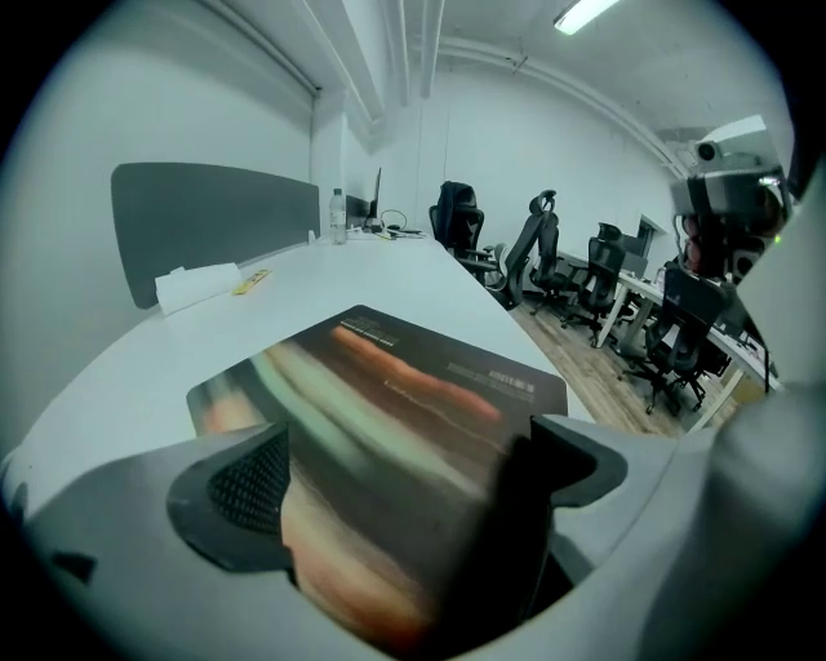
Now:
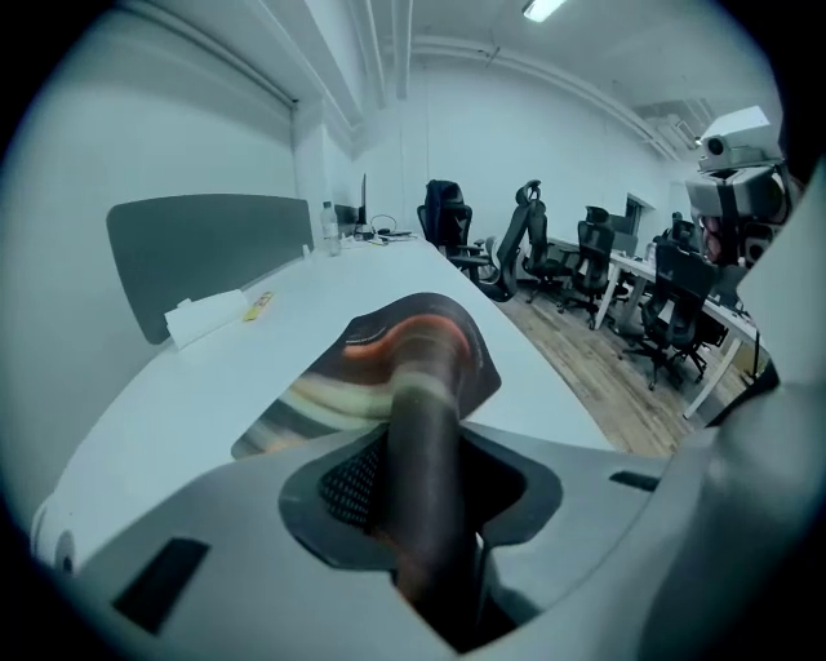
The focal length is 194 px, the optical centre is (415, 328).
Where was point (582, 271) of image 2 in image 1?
[589, 288]
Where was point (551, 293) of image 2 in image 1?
[556, 307]
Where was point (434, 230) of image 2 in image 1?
[444, 231]
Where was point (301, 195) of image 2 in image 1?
[313, 181]
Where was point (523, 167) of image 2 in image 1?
[540, 178]
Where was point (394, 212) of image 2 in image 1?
[405, 209]
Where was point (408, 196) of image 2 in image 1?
[421, 196]
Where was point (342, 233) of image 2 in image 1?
[351, 223]
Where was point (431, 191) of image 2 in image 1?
[445, 192]
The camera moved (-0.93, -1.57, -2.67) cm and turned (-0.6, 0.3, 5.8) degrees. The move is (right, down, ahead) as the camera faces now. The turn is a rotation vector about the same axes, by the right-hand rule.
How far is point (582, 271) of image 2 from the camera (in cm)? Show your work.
Same point in image 1: (589, 288)
Lens distortion: too large to triangulate
Depth ~ 163.4 cm
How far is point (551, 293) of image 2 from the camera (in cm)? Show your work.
Same point in image 1: (556, 307)
Lens distortion: too large to triangulate
Depth ~ 243.5 cm
